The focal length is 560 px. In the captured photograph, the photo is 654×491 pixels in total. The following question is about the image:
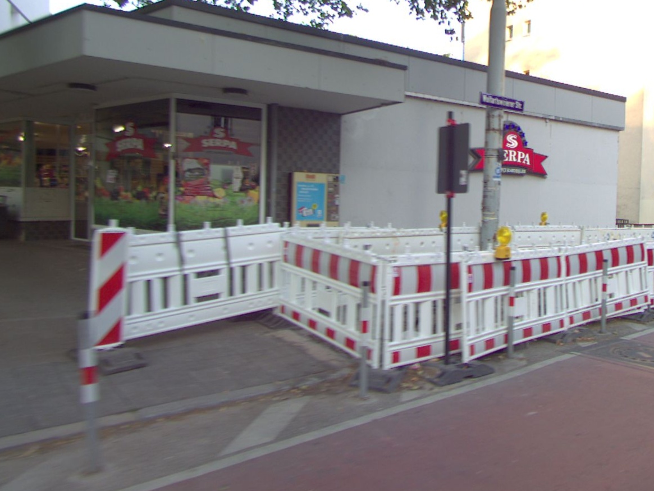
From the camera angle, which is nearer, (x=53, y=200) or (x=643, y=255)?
(x=643, y=255)

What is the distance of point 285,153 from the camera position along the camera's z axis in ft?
32.8

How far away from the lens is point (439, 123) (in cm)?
1156

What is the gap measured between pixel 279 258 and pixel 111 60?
3188 millimetres

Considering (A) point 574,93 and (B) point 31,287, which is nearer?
(B) point 31,287

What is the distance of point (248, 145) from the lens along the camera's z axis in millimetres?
9607

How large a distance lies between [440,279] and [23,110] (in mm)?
10954

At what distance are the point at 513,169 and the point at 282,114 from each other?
19.3 ft

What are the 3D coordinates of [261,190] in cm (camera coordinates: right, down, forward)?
(-110, -91, 980)

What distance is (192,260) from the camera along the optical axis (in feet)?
20.1

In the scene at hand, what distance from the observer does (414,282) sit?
5.07 meters

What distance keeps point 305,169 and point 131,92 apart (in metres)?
3.10

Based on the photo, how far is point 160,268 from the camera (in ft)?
19.3

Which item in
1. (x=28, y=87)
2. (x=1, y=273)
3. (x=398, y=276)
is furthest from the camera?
(x=28, y=87)

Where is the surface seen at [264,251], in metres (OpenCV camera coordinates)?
(-0.72, 0.06, 6.74)

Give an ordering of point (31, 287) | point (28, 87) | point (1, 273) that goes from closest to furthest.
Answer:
point (31, 287) → point (1, 273) → point (28, 87)

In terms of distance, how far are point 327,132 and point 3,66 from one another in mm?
4942

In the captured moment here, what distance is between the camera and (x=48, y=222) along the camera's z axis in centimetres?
1352

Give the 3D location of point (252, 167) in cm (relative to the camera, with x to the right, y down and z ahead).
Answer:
(-127, -132, 998)

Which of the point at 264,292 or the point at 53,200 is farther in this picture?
the point at 53,200

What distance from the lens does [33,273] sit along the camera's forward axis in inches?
351

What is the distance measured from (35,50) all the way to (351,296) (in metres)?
5.03

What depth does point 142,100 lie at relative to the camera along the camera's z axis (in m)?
10.5
